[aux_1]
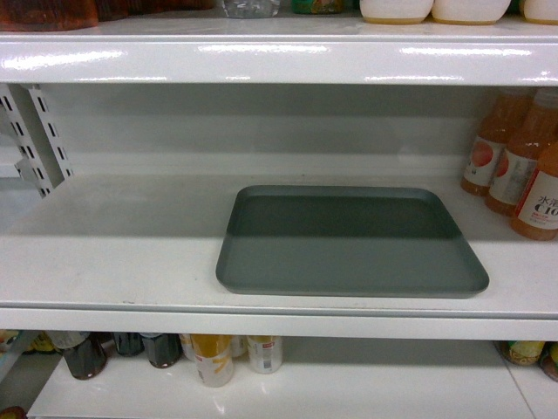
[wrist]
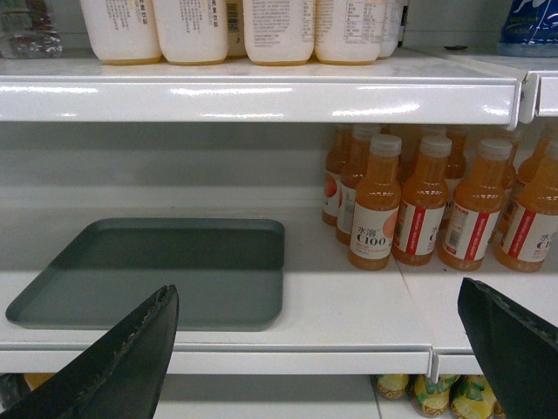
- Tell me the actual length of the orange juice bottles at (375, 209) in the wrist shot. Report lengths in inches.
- Somewhere around 7.8 inches.
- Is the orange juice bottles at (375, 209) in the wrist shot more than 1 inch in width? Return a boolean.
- True
